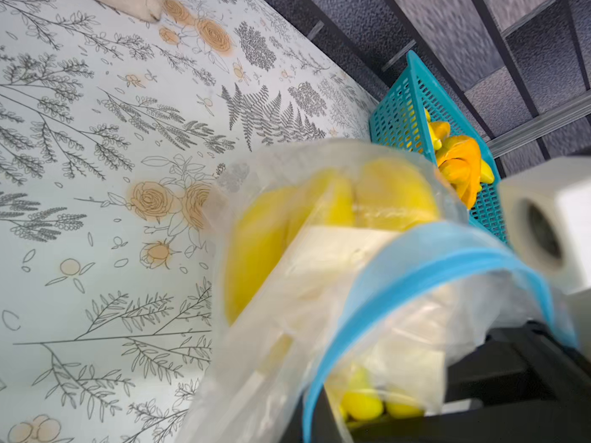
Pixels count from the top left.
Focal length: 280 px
depth to the point at (x=519, y=29):
50.1 cm
the point at (x=427, y=73) camera depth:
46.6 cm
the point at (x=153, y=19) depth estimate:
26.5 cm
greater camera distance (the point at (x=317, y=385), the point at (x=463, y=93)):
the point at (x=463, y=93)
excess range of the point at (x=318, y=108) relative to the point at (x=198, y=259):
19.0 cm
